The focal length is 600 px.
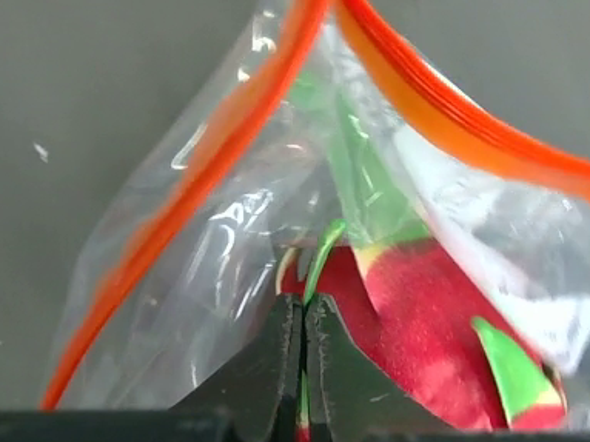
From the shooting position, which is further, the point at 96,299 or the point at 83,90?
the point at 83,90

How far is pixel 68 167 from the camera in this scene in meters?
0.227

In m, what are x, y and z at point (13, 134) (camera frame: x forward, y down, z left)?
(0.220, -0.031, 0.103)

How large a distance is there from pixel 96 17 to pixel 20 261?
0.103 metres

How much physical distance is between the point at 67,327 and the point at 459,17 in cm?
27.4

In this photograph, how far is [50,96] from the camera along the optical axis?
0.752ft

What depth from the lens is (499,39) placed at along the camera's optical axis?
36.6cm

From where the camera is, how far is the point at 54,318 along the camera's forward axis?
8.43 inches

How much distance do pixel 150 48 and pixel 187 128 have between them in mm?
38

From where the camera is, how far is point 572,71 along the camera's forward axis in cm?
39.7

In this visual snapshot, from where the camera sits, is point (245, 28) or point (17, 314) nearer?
point (17, 314)

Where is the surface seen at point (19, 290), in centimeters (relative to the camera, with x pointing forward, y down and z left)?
(21.0, 2.4, 9.7)

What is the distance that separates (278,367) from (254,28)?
0.687 ft

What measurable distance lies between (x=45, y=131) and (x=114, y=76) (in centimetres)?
3.7

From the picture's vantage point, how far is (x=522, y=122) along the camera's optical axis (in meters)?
0.361

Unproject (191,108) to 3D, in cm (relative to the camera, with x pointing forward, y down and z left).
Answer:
(25.2, -4.7, 4.3)

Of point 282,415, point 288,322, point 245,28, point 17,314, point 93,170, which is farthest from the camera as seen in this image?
point 245,28

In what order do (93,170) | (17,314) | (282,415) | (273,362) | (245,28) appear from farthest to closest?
(245,28) → (93,170) → (17,314) → (273,362) → (282,415)

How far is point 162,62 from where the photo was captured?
0.836 feet

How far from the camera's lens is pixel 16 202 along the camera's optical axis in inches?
8.50

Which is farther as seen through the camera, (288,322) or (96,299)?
(96,299)

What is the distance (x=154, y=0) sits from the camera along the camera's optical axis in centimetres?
25.8

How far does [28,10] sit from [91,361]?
0.136 meters
